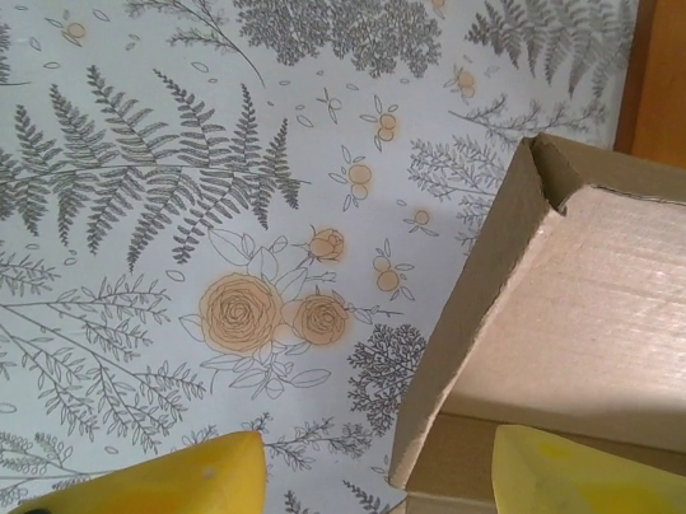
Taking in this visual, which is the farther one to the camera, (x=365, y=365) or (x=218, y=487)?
(x=365, y=365)

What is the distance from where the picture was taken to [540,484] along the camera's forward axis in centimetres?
6.7

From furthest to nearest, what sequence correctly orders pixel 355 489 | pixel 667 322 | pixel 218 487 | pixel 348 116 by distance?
1. pixel 348 116
2. pixel 355 489
3. pixel 667 322
4. pixel 218 487

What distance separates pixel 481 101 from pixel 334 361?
183mm

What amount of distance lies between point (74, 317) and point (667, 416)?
278mm

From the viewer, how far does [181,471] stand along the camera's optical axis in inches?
2.95

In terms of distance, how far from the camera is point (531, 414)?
0.222 metres

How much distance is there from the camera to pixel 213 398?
242mm

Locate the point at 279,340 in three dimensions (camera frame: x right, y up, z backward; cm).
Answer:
(-3.2, -4.3, -25.4)

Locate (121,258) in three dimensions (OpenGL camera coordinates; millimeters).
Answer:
(-105, -1, -241)

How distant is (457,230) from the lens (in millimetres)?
288

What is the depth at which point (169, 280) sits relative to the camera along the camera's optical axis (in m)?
0.245

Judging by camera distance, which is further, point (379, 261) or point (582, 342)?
point (379, 261)

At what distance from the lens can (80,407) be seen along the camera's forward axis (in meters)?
0.228

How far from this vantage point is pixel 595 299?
7.08 inches

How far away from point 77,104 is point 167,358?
13.0 cm

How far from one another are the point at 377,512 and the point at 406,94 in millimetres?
233

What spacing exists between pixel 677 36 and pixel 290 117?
0.280m

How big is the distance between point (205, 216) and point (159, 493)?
7.66 inches

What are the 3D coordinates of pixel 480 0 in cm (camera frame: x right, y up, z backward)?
(8.8, 16.5, -31.7)

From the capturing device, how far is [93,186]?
24.3 cm

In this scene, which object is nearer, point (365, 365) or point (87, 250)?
point (87, 250)

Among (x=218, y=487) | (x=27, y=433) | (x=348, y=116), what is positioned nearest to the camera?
(x=218, y=487)
